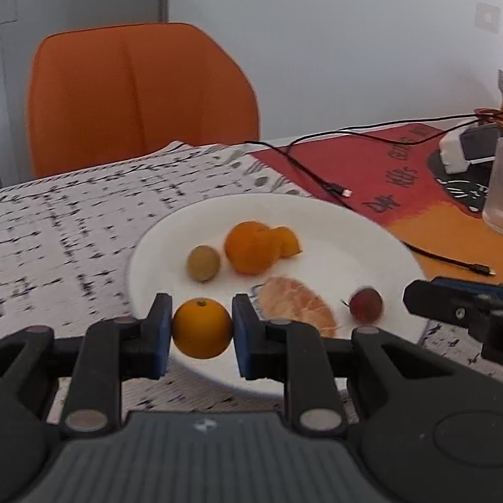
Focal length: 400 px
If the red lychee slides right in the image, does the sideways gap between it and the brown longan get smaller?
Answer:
no
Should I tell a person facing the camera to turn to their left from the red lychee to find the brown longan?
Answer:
no
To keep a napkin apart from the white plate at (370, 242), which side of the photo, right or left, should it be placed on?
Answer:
left
